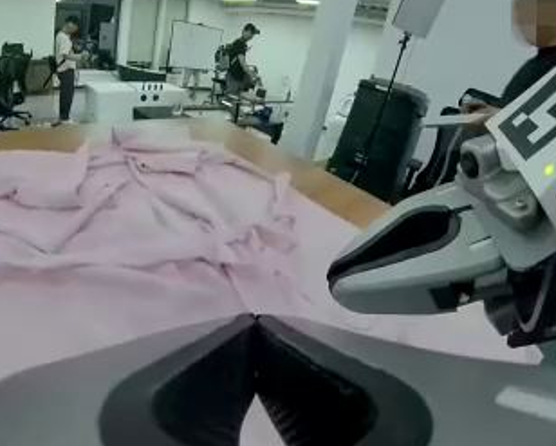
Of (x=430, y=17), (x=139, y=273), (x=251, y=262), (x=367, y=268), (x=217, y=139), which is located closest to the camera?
(x=367, y=268)

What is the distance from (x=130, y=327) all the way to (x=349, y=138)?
7.524ft

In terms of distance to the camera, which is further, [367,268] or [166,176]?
[166,176]

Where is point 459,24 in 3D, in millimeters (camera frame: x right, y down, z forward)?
(1827, -1841, 1994)

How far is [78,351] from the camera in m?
0.193

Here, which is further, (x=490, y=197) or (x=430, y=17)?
(x=430, y=17)

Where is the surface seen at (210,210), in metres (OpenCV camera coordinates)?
(-0.108, -0.019, 0.426)

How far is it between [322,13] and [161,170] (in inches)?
86.34

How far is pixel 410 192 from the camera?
1829 mm

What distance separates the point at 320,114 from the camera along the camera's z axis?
2272mm

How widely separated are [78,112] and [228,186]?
15.031 ft

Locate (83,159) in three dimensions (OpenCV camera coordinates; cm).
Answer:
(-33.0, -10.1, 38.9)

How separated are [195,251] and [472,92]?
6.794 ft

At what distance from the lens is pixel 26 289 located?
0.210 m

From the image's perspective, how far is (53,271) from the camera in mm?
236

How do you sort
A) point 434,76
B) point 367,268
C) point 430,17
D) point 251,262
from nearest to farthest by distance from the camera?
point 367,268, point 251,262, point 430,17, point 434,76

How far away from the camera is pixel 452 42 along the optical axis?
2.103 m

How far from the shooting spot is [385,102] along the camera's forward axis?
70.22 inches

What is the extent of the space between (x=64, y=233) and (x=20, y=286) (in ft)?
0.273

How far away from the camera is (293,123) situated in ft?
7.756

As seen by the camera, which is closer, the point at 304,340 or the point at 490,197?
the point at 304,340

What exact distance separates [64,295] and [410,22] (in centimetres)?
210.1

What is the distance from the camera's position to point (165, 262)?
1.041 feet
